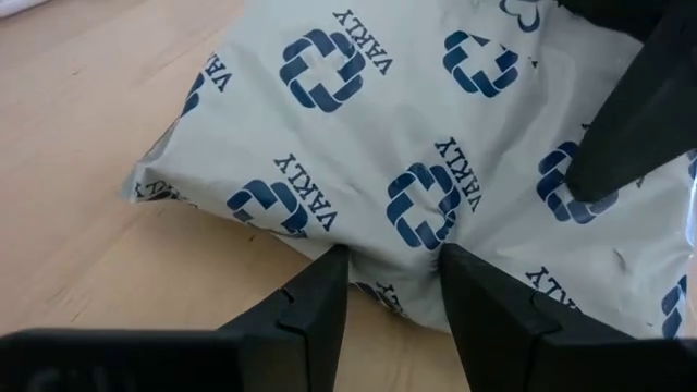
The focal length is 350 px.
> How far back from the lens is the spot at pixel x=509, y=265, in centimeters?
The camera is 10.4 cm from the spot at pixel x=509, y=265.
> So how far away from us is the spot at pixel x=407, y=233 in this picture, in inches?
Roughly 4.1 in from the viewpoint.
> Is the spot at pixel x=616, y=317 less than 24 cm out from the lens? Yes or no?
yes
